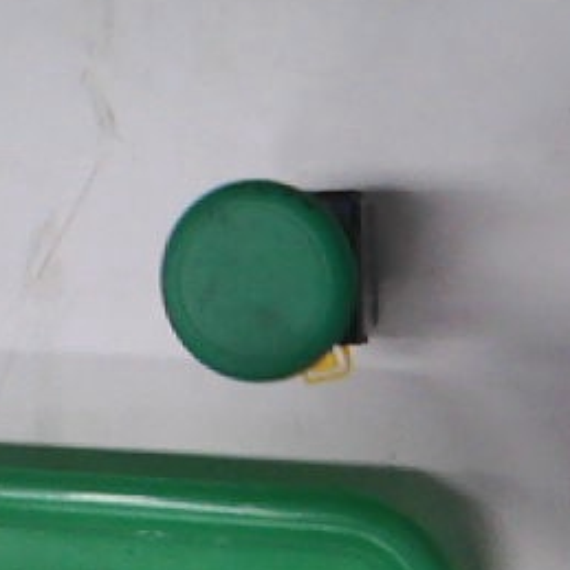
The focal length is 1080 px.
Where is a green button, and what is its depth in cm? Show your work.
Pixel: (260, 260)
Edge pixels: (259, 181), (259, 379)
Size in pixels = 379 - 181 = 198 px
Real size ≈ 3.8 cm
Distance = focal length × real size / size in pixels = 1080 × 3.8 / 198 = 20.7 cm
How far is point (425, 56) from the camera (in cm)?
27.7
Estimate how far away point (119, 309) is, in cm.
29.1
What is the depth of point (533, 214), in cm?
27.2
